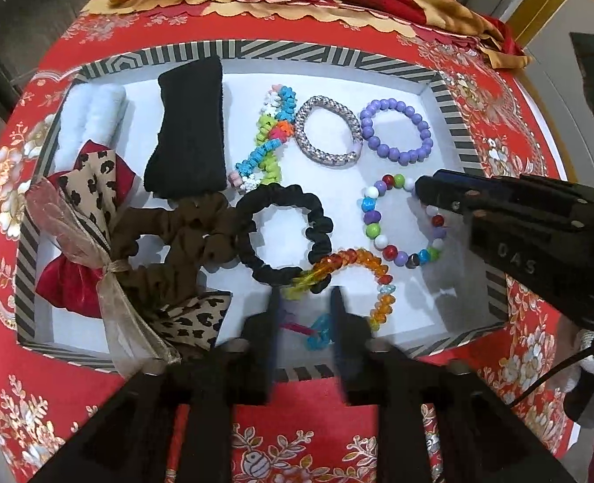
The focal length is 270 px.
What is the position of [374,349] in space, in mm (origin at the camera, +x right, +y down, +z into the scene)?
(25, 36, 82)

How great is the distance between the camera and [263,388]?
71 mm

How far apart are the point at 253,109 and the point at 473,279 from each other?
21.5 cm

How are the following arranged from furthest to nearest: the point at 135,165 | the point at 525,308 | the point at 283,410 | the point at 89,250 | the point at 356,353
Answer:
the point at 525,308 → the point at 135,165 → the point at 283,410 → the point at 89,250 → the point at 356,353

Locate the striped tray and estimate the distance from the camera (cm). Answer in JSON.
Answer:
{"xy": [461, 119], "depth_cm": 18.0}

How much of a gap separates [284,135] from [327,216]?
66mm

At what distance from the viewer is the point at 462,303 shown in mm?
178

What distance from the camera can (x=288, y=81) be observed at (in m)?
0.200

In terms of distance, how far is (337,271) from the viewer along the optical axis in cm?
17.0

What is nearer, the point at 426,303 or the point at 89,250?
the point at 89,250

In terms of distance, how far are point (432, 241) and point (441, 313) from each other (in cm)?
5.5

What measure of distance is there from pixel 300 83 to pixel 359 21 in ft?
0.545

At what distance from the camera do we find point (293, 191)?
0.163m

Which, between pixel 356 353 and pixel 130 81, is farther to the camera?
pixel 130 81

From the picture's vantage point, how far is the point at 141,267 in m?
0.121

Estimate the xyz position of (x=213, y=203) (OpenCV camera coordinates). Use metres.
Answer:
(-0.048, -0.022, 0.150)

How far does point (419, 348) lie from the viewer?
0.150 metres

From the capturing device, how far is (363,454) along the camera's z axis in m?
0.142
